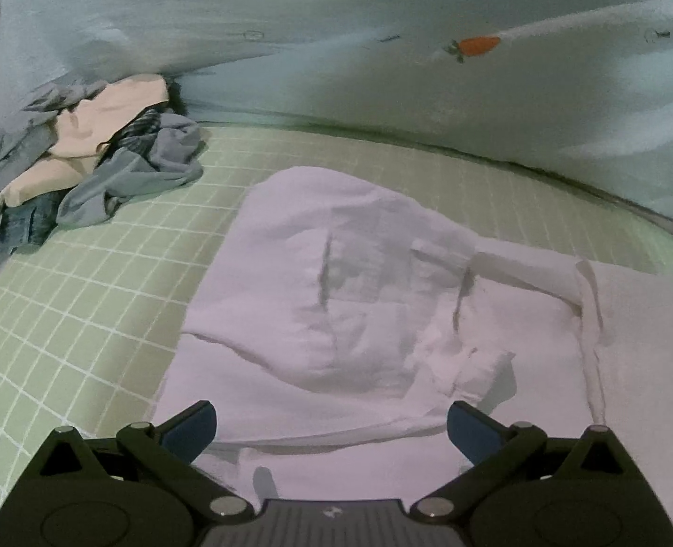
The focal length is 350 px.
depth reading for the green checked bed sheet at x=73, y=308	0.287 m
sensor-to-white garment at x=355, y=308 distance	0.226 m
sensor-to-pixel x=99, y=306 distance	0.289 m
